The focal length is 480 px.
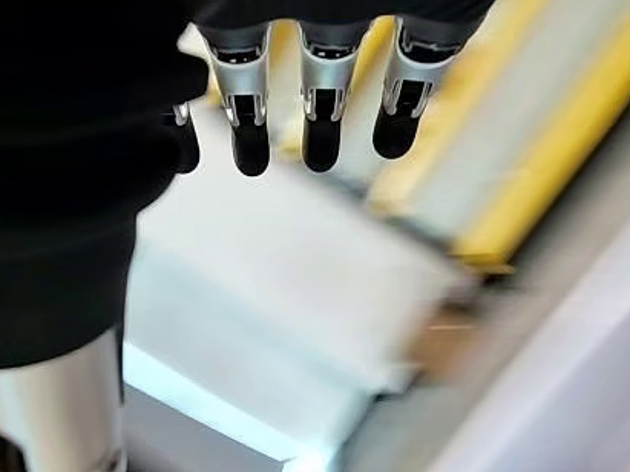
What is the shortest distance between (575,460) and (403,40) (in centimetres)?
31.6

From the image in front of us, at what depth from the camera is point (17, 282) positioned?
5.7cm

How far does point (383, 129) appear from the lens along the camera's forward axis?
0.580 feet

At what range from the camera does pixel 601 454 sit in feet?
1.064

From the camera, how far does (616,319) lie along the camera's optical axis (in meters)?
0.323

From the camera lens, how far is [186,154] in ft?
0.482

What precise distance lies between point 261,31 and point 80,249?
0.094 meters

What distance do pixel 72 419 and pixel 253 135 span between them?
0.124 metres

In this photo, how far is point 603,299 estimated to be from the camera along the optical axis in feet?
1.071

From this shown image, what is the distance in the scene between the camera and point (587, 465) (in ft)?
1.070

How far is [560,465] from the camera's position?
1.085 feet

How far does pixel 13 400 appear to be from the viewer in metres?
0.065

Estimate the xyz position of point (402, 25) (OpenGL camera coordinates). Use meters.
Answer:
(0.023, 0.056, -0.131)

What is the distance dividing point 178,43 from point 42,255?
0.030m

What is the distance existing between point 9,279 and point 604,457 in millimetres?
376

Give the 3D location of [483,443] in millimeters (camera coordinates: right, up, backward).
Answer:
(120, -149, -349)

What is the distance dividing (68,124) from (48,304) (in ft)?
0.079

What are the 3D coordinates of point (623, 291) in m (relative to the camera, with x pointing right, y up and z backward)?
(0.198, -0.036, -0.322)
